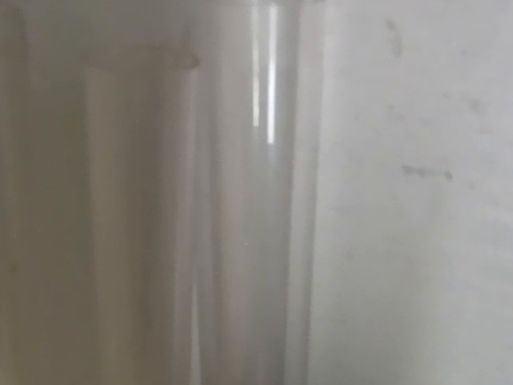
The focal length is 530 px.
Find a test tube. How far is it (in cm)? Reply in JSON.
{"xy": [262, 26], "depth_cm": 7.1}
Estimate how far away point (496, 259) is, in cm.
7.7
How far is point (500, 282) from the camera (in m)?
0.078
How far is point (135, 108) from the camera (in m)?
0.078
